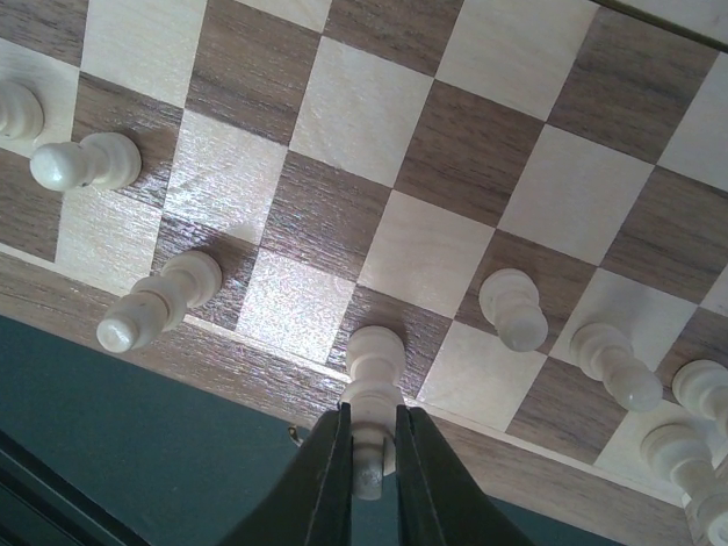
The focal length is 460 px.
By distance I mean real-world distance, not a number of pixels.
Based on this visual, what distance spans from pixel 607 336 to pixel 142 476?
7.58 inches

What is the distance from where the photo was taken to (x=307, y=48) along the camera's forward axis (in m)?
0.115

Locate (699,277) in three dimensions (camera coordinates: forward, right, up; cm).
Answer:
(12.3, 9.2, -0.1)

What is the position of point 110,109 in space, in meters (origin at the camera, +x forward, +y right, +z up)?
(0.125, -0.071, 0.046)

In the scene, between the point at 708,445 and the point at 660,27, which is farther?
the point at 708,445

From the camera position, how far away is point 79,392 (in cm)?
18.5

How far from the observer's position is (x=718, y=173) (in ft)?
0.377

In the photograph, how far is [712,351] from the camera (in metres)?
0.130

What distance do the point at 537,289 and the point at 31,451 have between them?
220mm

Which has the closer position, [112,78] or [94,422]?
[112,78]

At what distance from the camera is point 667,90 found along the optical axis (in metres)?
0.110

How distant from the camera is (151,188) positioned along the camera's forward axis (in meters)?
0.131

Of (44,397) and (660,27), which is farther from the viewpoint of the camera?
(44,397)

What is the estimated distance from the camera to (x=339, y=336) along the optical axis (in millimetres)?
140

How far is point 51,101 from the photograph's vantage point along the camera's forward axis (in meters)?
0.126

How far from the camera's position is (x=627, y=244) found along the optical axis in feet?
0.403

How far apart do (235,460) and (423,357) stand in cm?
10.1

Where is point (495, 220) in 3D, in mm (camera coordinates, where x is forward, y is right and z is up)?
(124, 36, 14)

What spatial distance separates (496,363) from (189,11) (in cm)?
12.9

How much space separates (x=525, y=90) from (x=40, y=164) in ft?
0.387

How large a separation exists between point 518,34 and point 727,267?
84 millimetres

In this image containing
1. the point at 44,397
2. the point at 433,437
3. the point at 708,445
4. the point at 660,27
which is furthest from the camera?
the point at 44,397

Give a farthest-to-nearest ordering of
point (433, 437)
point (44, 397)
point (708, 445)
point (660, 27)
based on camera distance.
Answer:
point (44, 397) → point (708, 445) → point (660, 27) → point (433, 437)
